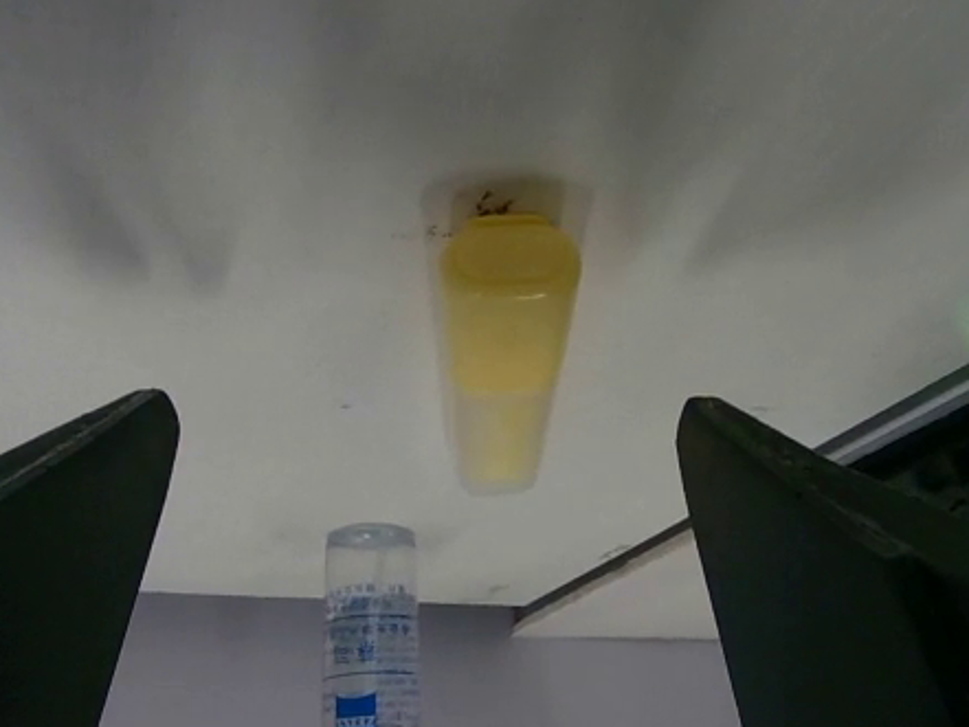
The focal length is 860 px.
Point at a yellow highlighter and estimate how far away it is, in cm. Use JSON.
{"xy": [508, 266], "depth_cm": 14.2}
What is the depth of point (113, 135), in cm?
12.6
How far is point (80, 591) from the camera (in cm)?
11.2
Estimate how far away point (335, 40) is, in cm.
11.4
